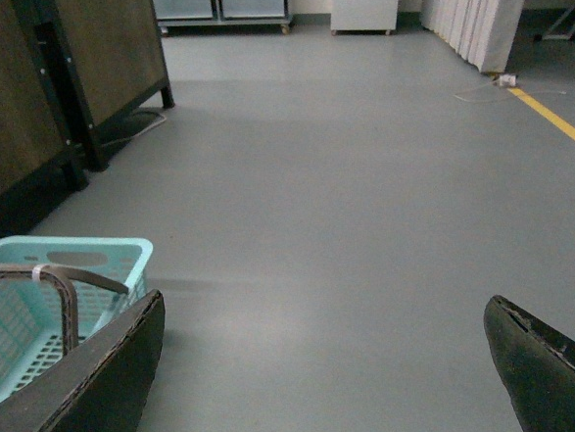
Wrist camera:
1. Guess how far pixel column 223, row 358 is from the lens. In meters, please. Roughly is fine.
It's roughly 0.72 m from the lens.
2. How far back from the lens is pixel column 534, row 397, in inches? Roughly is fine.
The depth is 3 in.
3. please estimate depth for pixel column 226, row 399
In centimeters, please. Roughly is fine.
That's 65 cm.
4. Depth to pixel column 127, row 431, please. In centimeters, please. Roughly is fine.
Its depth is about 8 cm.
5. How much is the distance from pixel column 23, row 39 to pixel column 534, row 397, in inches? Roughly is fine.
51 in
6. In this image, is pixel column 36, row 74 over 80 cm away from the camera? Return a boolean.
True
